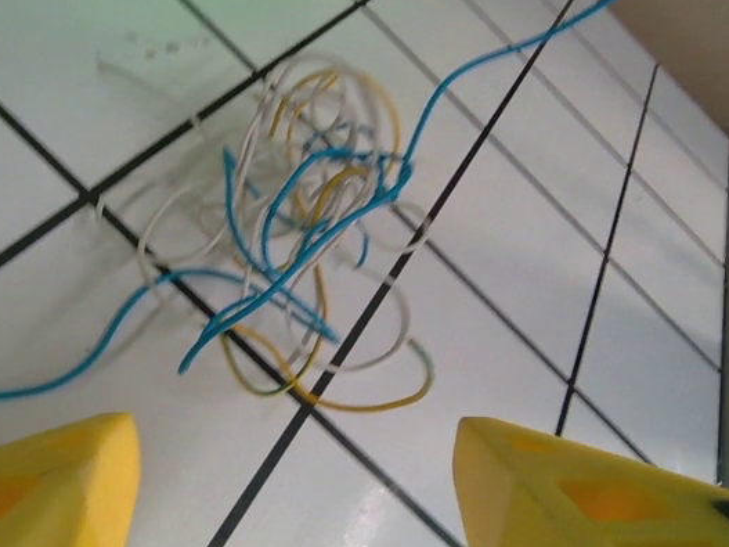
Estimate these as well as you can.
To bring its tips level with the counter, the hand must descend 0.08 metres.
